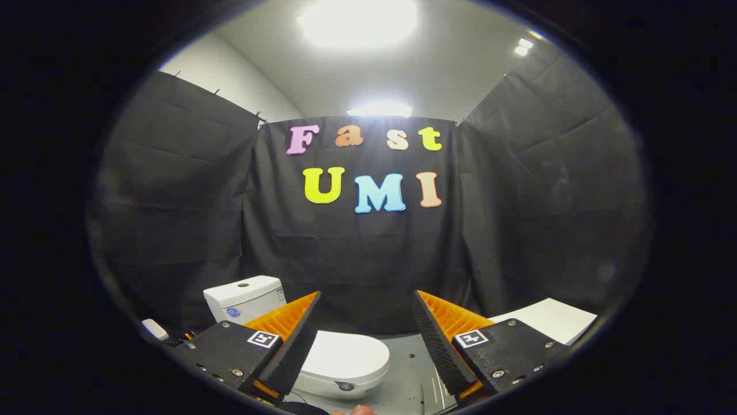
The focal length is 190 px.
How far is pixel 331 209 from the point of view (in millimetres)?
1296

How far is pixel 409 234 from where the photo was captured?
4.125ft

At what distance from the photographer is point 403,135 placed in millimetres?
1454

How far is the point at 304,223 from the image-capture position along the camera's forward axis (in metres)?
1.255

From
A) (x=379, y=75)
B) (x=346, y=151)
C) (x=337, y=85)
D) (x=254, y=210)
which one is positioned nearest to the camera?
(x=254, y=210)

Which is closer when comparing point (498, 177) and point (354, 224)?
point (498, 177)

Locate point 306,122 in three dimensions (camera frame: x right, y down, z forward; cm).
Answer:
(-63.6, -99.6, 149.7)

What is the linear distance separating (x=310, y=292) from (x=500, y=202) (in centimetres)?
138.0

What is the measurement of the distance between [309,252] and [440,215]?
3.134 ft

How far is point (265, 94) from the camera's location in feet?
6.041

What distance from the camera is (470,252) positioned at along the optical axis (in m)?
1.026

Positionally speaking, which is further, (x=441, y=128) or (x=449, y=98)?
(x=449, y=98)

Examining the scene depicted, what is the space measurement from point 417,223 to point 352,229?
17.48 inches

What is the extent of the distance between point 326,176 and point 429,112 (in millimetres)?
2748

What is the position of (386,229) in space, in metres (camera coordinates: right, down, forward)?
(0.084, 0.110, 1.262)

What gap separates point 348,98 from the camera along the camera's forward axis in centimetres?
267.7

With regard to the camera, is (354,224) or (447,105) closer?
(354,224)

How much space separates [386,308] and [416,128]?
1.672 metres

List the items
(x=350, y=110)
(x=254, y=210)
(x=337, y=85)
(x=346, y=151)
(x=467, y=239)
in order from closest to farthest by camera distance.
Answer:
(x=467, y=239) < (x=254, y=210) < (x=346, y=151) < (x=337, y=85) < (x=350, y=110)

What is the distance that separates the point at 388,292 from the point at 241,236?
114.5cm

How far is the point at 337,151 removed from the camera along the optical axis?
142.8cm

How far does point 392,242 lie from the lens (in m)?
1.241

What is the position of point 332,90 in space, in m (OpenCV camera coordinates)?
(-0.689, -2.397, 2.447)
